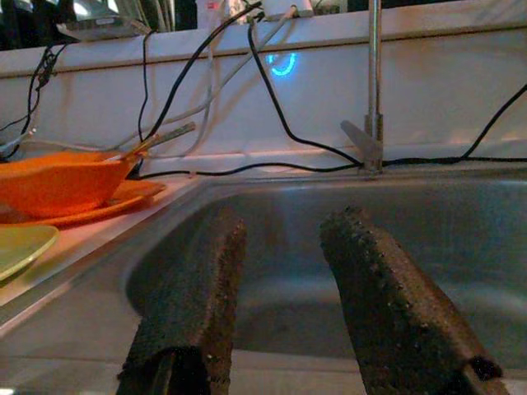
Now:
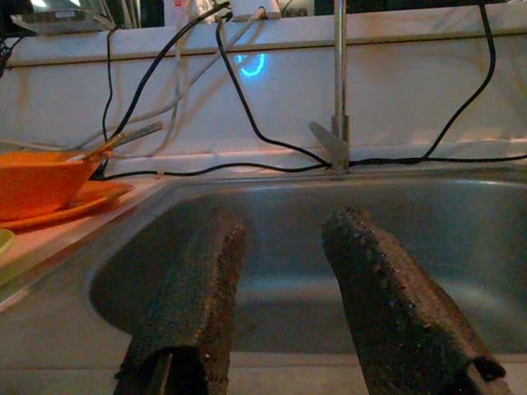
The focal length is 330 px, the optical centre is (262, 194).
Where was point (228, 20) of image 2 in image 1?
[260, 21]
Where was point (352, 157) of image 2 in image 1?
[386, 157]
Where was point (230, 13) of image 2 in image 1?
[262, 13]
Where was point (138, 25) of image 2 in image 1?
[172, 29]
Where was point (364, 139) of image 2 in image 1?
[399, 138]
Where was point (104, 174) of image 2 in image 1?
[140, 174]
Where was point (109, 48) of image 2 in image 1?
[145, 51]
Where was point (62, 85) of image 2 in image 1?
[101, 88]
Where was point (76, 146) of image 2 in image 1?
[114, 146]
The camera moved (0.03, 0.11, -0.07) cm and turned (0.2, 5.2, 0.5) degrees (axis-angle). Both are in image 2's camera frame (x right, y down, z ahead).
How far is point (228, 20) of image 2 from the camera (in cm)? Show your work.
Same point in image 1: (260, 21)
Lens distortion: small
Without the rotation = (260, 21) rotated by (-0.2, -5.2, -0.5) degrees = (228, 22)
Parallax in y = 22 - 20 = 2 px, too small to triangulate
Estimated depth ≈ 50.1 cm
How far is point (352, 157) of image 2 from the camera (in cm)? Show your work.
Same point in image 1: (386, 157)
Lens distortion: small
Without the rotation = (386, 157) rotated by (-0.2, -5.2, -0.5) degrees = (353, 158)
Parallax in x = 353 - 352 = 1 px, too small to triangulate
Estimated depth ≈ 54.6 cm
